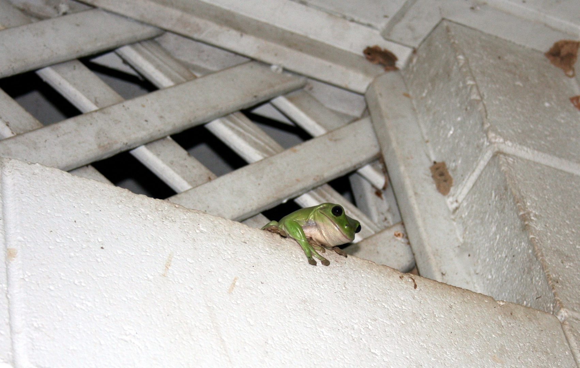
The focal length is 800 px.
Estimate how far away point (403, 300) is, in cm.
59.4
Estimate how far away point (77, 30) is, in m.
0.78
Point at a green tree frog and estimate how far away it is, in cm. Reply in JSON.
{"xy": [317, 229], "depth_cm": 61.9}
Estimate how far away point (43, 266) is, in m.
0.51
